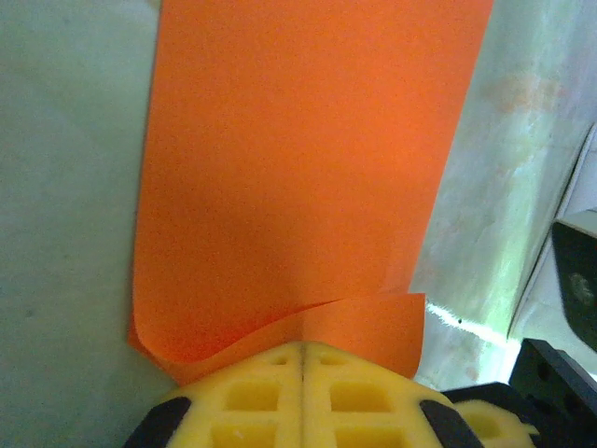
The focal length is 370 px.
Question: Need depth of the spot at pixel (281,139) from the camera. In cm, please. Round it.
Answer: 7 cm

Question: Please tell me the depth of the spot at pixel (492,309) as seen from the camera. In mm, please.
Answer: 267 mm

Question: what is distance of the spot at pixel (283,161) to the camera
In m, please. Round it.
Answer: 0.07 m

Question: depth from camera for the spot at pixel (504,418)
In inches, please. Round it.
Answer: 4 in

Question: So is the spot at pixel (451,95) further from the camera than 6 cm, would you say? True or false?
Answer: true

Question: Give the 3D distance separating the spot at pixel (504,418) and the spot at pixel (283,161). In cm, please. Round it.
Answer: 11 cm

